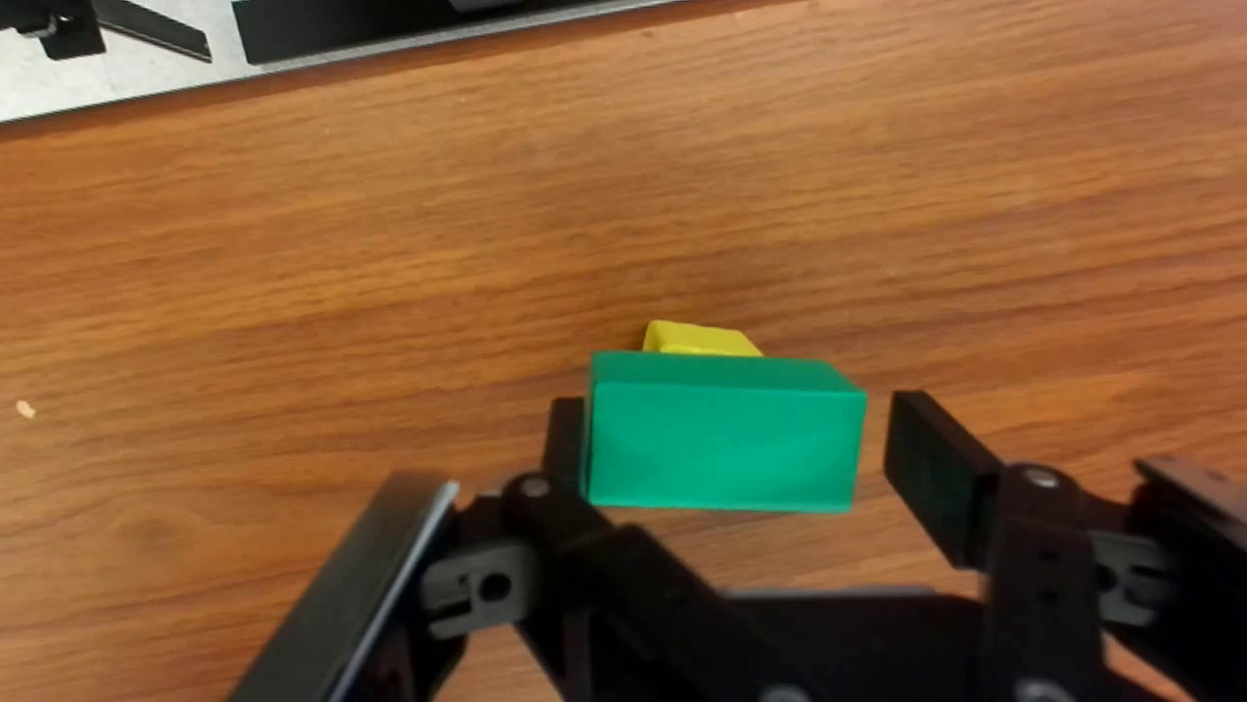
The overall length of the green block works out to 0.058 m.
